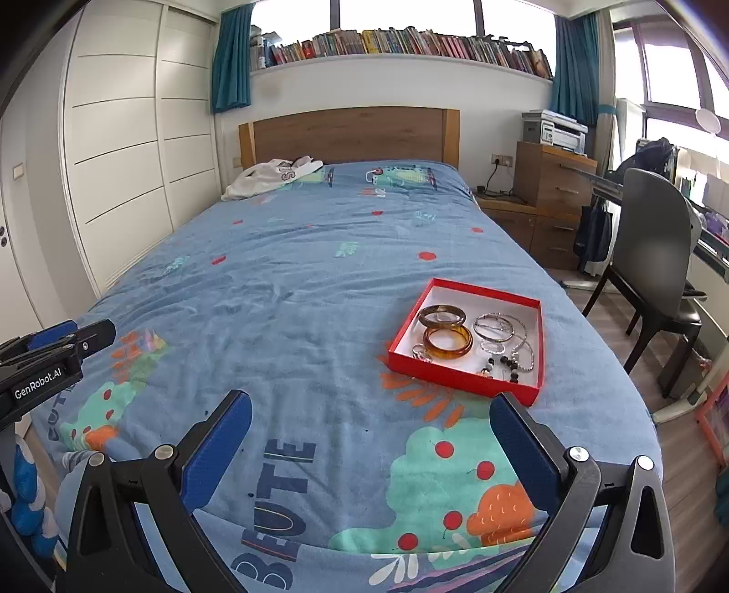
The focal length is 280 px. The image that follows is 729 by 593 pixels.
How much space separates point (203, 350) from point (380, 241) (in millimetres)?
518

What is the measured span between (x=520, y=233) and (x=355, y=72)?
1562mm

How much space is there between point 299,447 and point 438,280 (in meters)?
0.360

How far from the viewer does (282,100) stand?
1.517 m

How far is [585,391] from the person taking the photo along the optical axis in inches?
11.78

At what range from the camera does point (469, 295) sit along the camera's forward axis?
1.574ft

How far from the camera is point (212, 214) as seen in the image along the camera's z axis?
1156mm

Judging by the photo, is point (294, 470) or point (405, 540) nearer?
point (405, 540)

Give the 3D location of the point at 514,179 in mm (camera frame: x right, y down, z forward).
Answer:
(1060, -976, 1719)

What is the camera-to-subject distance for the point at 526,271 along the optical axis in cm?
59.4

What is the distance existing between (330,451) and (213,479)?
232mm

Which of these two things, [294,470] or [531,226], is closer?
[294,470]

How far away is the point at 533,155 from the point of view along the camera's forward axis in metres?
1.390

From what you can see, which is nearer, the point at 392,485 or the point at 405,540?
the point at 405,540

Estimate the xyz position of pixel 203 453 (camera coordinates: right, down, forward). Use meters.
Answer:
(-0.051, 0.043, 0.067)

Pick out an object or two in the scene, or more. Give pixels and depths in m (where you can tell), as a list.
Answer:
- shallow red tray [465,381]: 0.324 m
- amber bangle [448,343]
- bed [296,297]: 0.517 m
- dark bangle [442,315]

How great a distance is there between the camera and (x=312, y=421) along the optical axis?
30.8cm

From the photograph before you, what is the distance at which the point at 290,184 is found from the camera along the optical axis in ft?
4.630
